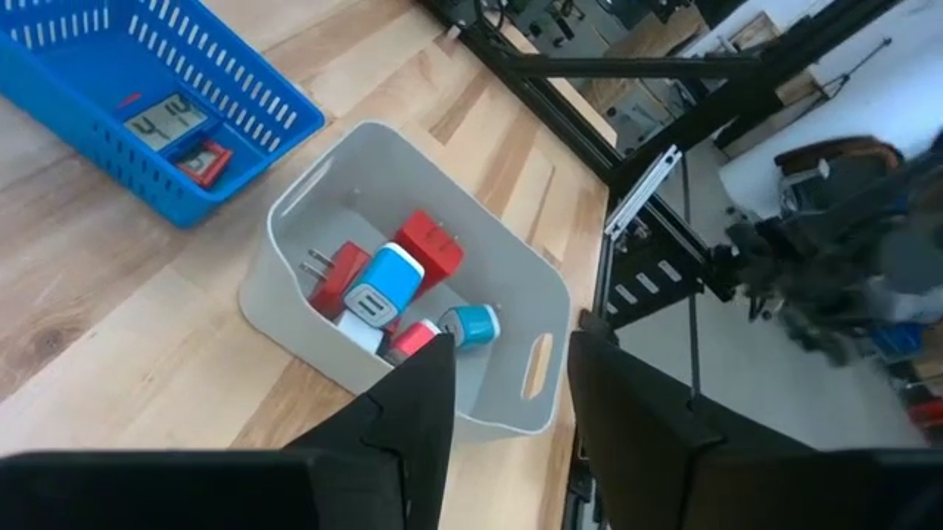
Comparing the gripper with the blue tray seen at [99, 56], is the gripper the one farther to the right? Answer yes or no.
Yes.
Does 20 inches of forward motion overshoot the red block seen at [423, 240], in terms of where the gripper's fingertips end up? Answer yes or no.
Yes.
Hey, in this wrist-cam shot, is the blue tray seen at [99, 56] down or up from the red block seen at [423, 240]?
Up.
